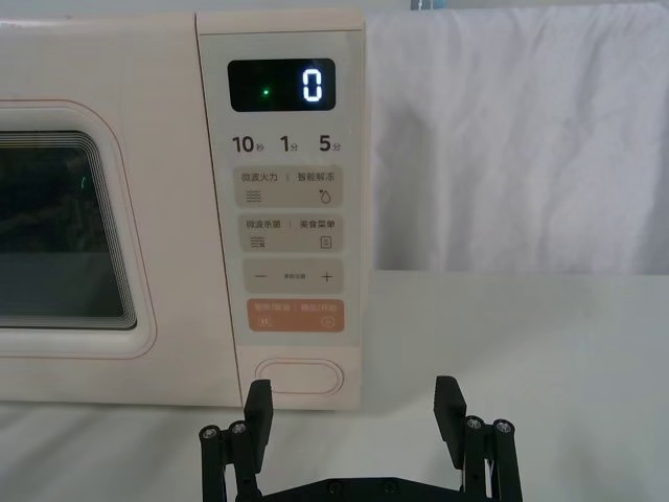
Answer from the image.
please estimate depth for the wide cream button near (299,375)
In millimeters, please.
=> Roughly 267 mm from the viewpoint.
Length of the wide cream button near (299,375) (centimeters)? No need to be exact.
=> Approximately 6 cm.
